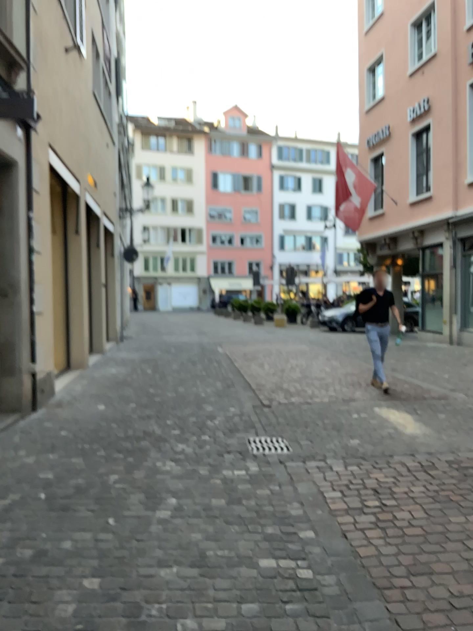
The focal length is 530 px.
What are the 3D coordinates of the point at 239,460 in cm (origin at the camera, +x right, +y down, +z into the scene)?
(3, 117, 406)

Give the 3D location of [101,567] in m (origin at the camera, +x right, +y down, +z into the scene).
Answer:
(-0.63, 1.21, 2.48)

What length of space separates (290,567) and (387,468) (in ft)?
5.09

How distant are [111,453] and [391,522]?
220 centimetres

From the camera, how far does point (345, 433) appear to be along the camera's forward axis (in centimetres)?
473

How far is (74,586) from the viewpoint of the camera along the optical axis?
7.57 ft

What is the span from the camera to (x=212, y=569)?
249 cm

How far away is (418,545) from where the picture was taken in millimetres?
2717

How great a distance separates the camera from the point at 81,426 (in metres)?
4.93

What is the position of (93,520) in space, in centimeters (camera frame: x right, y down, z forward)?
(-80, 119, 297)

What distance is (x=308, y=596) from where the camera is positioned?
2316 millimetres

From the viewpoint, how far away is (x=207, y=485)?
3539mm

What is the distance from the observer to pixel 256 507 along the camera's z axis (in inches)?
125

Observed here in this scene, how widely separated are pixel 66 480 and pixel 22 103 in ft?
10.4

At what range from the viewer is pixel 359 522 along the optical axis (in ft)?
9.84
